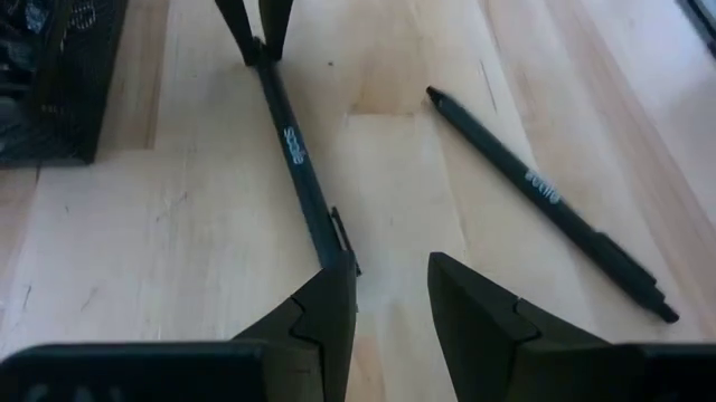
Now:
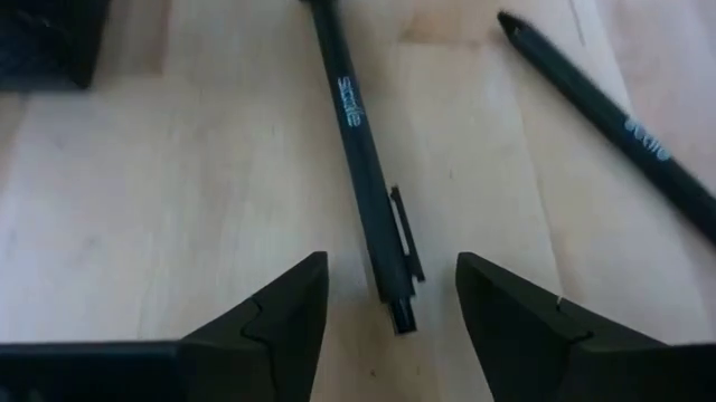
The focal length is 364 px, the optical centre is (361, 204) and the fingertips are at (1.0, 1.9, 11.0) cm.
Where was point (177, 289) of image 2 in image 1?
[169, 328]
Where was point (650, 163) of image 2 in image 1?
[546, 206]
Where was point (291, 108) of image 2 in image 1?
[255, 168]
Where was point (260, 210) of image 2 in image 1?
[237, 257]
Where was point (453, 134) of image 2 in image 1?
[394, 188]
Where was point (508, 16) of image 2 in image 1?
[433, 89]
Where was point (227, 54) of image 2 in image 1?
[205, 126]
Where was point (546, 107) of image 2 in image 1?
[467, 162]
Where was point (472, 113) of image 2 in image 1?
[408, 168]
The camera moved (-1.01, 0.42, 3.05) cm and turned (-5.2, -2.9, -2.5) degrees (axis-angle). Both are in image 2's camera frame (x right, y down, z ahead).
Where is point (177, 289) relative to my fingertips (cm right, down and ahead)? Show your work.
Same point in image 1: (169, 328)
Lens distortion: small
With the camera's turn undone = (169, 328) rotated by (5.2, 2.9, 2.5) degrees = (192, 282)
Shift in x = 192 − 177 = 15 px
Pixels from centre = 192 − 361 = -169 px
Depth = (focal length × move right − pixels from centre × move ahead) / shift = (364 × (-1.01) − (-169) × 3.05) / 15 = (-367.64 − (-515.45)) / 15 = 147.81 / 15 = 9.9 cm
Right of the camera = (x − centre x) × depth / focal length = (177 − 361) × 9.9 / 364 = -5.0 cm
Down from the camera = (y − centre y) × depth / focal length = (289 − 204) × 9.9 / 364 = 2.3 cm
From the fingertips = (right, down, depth) − fingertips = (-5.0, 2.3, 9.9) − (1.0, 1.9, 11.0) = (-6.0, 0.4, -1.1) cm
Between the fingers? no
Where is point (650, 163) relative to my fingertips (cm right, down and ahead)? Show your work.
Same point in image 1: (546, 206)
Lens distortion: small
With the camera's turn undone = (546, 206) rotated by (5.2, 2.9, 2.5) degrees = (571, 181)
Shift in x = 571 − 650 = -79 px
Pixels from centre = 571 − 361 = 210 px
Depth = (focal length × move right − pixels from centre × move ahead) / shift = (364 × (-1.01) − 210 × 3.05) / (-79) = (-367.64 − 640.5) / (-79) = -1008.14 / (-79) = 12.8 cm
Right of the camera = (x − centre x) × depth / focal length = (650 − 361) × 12.8 / 364 = 10.2 cm
Down from the camera = (y − centre y) × depth / focal length = (163 − 204) × 12.8 / 364 = -1.4 cm
From the fingertips = (right, down, depth) − fingertips = (10.2, -1.4, 12.8) − (1.0, 1.9, 11.0) = (9.2, -3.3, 1.8) cm
Between the fingers? no
